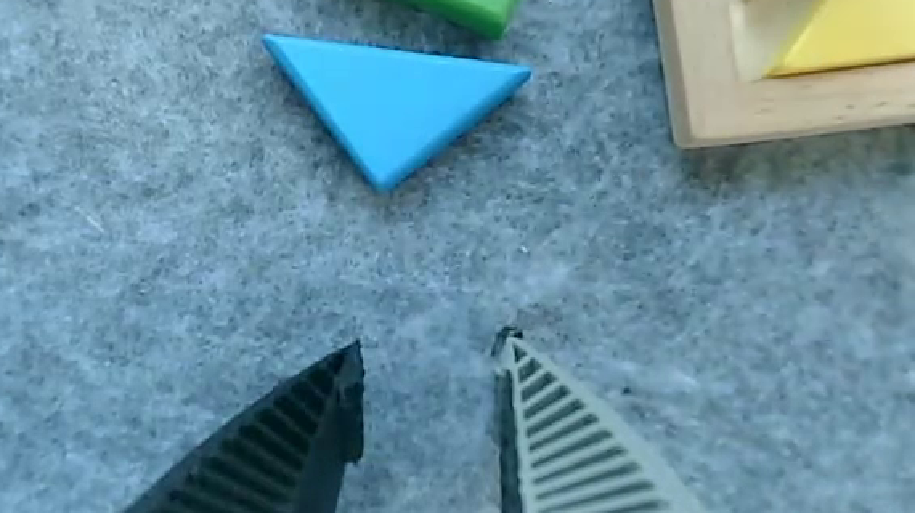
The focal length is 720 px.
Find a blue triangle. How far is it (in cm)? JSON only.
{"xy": [392, 106], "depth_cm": 12.2}
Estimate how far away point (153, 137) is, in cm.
12.9
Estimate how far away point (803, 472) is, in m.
0.126
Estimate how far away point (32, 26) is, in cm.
13.0
